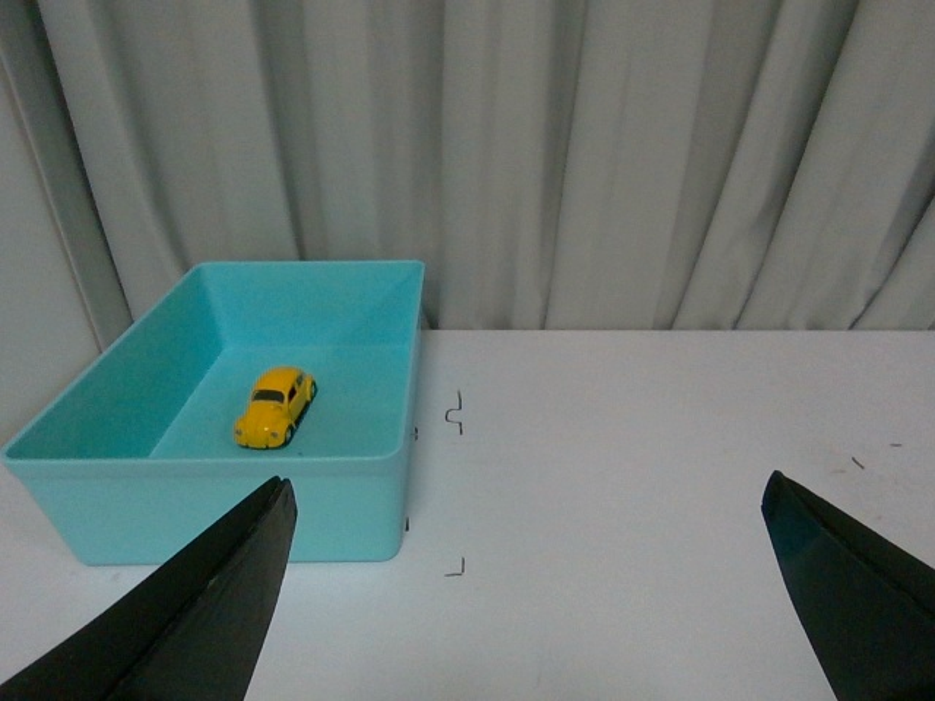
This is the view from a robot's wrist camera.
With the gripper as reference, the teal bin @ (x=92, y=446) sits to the left.
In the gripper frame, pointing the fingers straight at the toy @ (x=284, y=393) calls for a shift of 16.2 centimetres left and 20.0 centimetres down.
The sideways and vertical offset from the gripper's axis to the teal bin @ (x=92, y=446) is 28.6 centimetres left and 20.1 centimetres down.
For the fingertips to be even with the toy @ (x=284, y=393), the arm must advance 33.2 centimetres.
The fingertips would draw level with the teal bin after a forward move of 26.2 centimetres.
